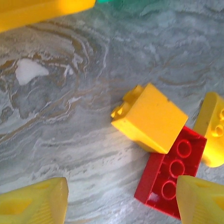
Q: How far off are the gripper fingertips from the red three-stud plastic brick seen at (171, 171) (cm)?
A: 6.0 cm from the fingertips.
Q: As seen by the hand camera, should the hand move up or down to line up on the yellow square plastic brick seen at (150, 118)?
A: Camera frame says up.
Q: By how much should the gripper move forward to bring its tips level with the yellow square plastic brick seen at (150, 118) (cm)?
A: That'd be 4.4 cm.
Q: How far should the hand move laterally to line up with the yellow square plastic brick seen at (150, 118) (cm)?
A: Approximately 2.0 cm to the right.
